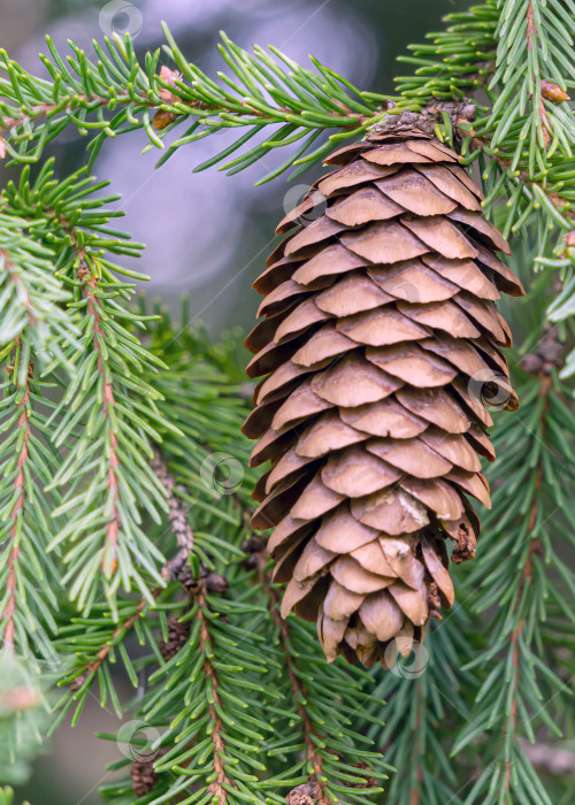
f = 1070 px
Question: Can you tell how far the conifer branch located at (293, 680) is from the camera?
A: 23.5 centimetres B: 38.8 centimetres
Answer: A

Question: Which object lies further away from the lens, the brown branch located at (527, 579) or the hanging cone located at (377, 391)?
A: the brown branch B: the hanging cone
Answer: A

Question: I'm trying to figure out if the surface at (552, 460) or the surface at (319, 390) is closer to the camera. Which?
A: the surface at (552, 460) B: the surface at (319, 390)
Answer: B

Question: Does the surface at (206, 684) fall at a range of less than 14 centimetres from the camera?
A: Yes B: No
Answer: B

Question: Please verify whether the lens is less than 14 centimetres from the surface at (383, 196).
A: Yes B: No
Answer: B

Question: Could you tell me how far apart the brown branch located at (527, 579) and the conifer branch located at (293, 680) really are?
A: 3.5 centimetres B: 6.6 centimetres
Answer: B

Question: Judging from the image, how far is the surface at (383, 196) from the hanging cone located at (377, 391)?
A: 9.0 centimetres B: 4.1 centimetres
Answer: B

